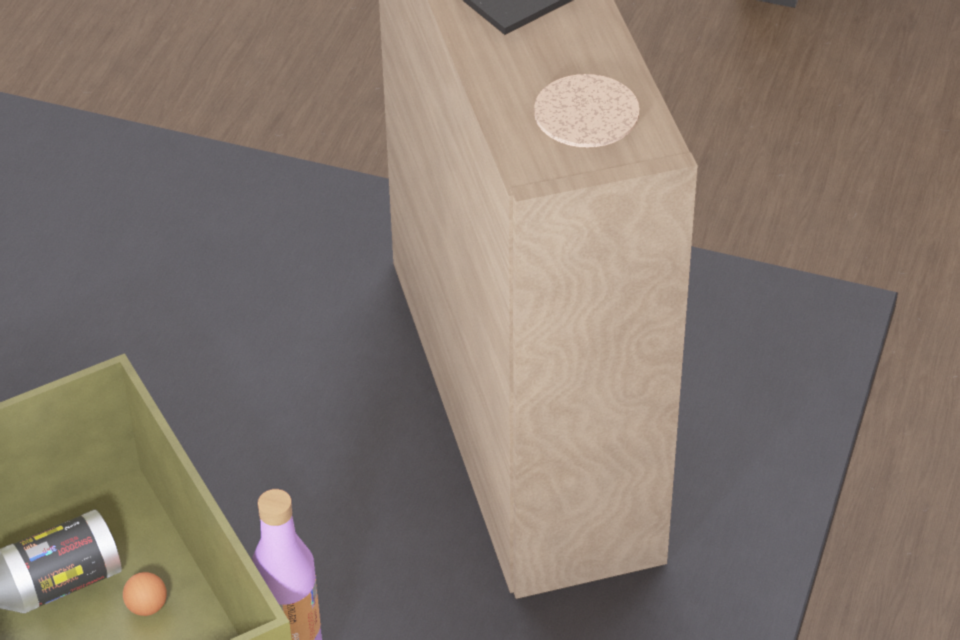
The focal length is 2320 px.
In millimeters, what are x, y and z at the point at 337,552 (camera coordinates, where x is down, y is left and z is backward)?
(238, 146, -2368)

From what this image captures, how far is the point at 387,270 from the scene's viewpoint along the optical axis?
2.646 meters

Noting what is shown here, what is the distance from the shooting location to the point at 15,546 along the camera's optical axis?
90.27 inches

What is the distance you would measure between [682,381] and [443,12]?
23.76 inches

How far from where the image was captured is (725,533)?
7.807 feet

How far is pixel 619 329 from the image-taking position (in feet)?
6.814

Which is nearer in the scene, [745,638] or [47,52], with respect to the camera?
[745,638]

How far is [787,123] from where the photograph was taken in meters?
4.044

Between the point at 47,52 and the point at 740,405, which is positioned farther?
the point at 47,52

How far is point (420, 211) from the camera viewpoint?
2.393 m

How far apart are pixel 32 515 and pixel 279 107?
70.28 inches

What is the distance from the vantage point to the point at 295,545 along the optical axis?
215.5 centimetres

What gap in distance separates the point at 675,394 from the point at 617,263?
20.1 cm

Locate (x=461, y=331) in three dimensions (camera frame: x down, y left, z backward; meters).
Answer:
(0.011, 0.018, -2.298)

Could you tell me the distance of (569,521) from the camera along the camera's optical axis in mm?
2259

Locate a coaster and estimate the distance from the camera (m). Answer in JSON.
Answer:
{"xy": [586, 110], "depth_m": 1.999}

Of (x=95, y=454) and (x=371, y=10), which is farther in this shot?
(x=371, y=10)

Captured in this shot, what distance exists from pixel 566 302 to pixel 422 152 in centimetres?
34.1
